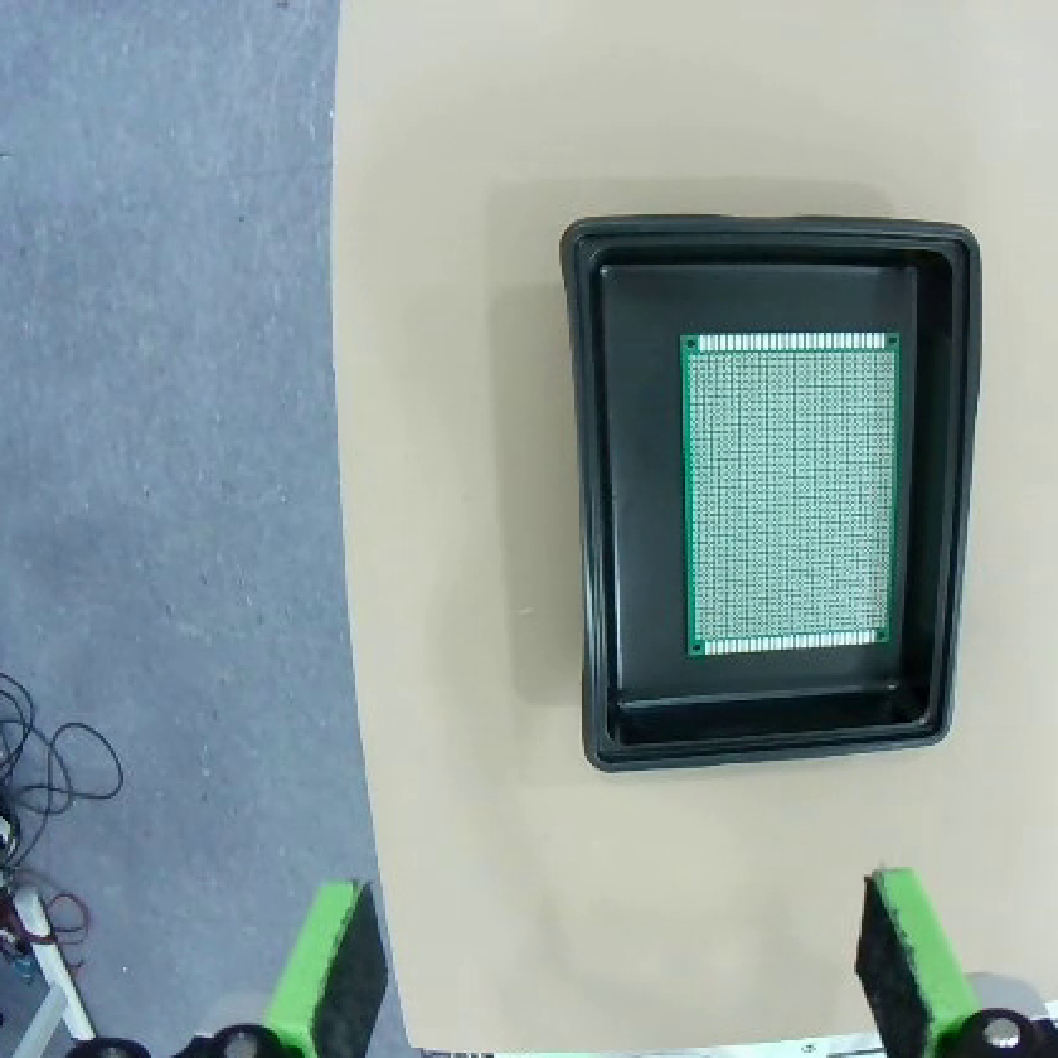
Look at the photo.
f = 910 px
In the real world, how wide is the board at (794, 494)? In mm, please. ~80 mm
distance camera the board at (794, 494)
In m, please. ~0.325 m
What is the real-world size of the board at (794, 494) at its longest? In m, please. ~0.119 m
